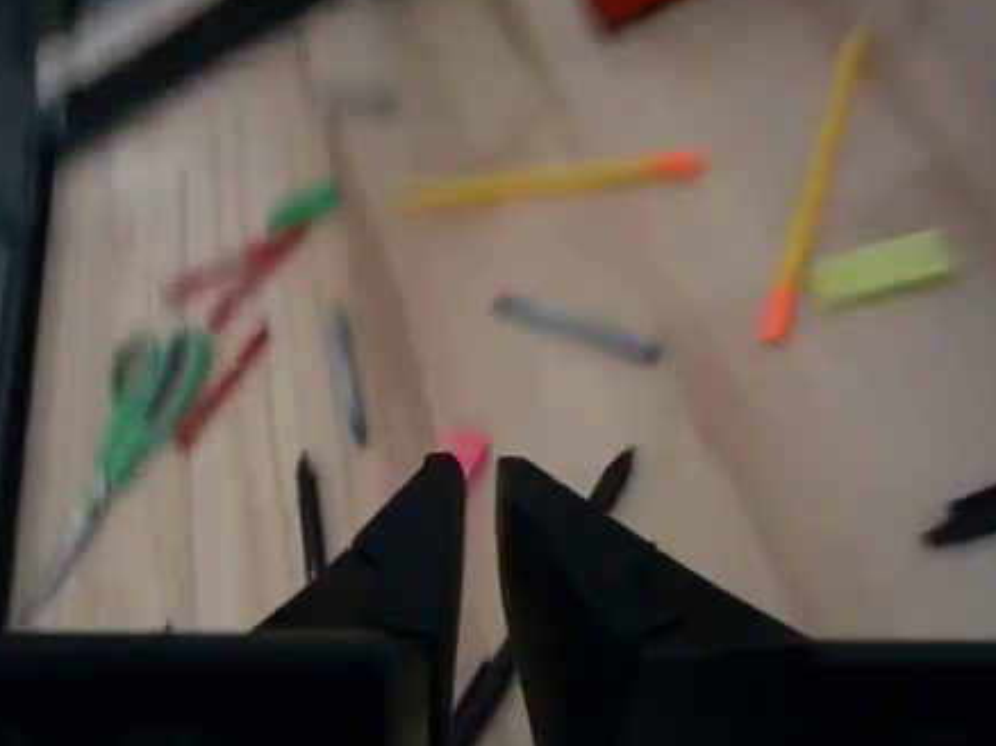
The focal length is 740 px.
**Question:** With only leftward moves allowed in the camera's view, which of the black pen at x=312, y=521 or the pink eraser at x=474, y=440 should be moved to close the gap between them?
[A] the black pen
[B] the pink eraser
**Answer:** [B] the pink eraser

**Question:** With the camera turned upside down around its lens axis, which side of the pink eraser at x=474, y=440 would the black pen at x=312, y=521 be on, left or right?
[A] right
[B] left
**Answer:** [A] right

